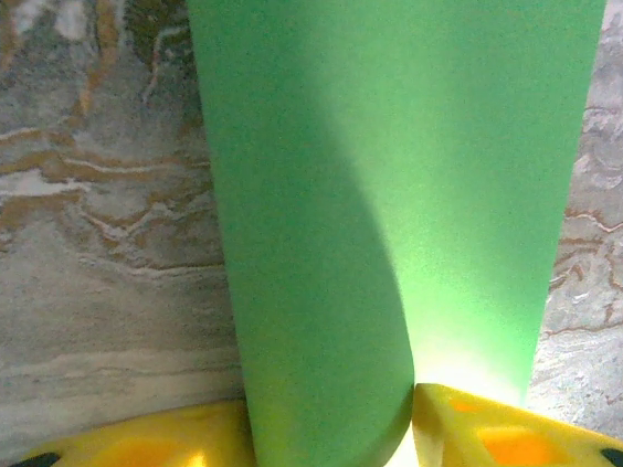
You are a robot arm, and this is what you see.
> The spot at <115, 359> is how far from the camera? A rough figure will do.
Maybe 72mm.
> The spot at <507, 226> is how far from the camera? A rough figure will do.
Maybe 95mm.
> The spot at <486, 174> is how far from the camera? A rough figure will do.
Maybe 86mm.
